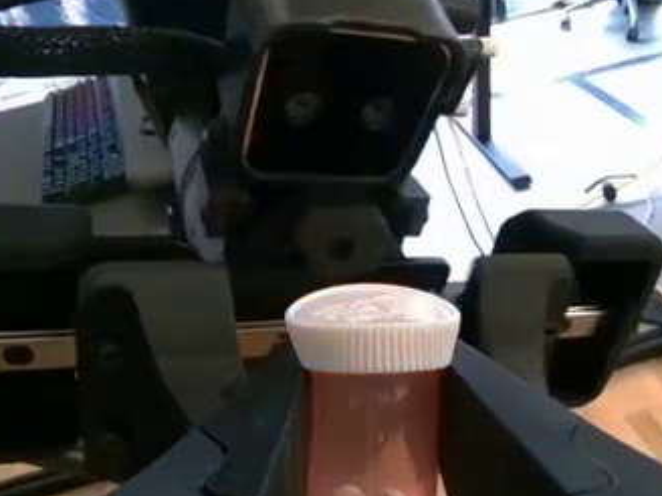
camera-to-pink pill bottle at <362, 426> distance - 4 inches.
camera-to-pixel <638, 21> distance - 136 inches.
camera-to-pixel <604, 105> distance - 112 inches.
camera-to-pixel <640, 85> distance - 115 inches.
camera-to-pixel <59, 190> distance - 36 inches.
camera-to-pixel <497, 374> distance - 4 inches.
estimated depth of pixel <281, 382> - 3 inches.
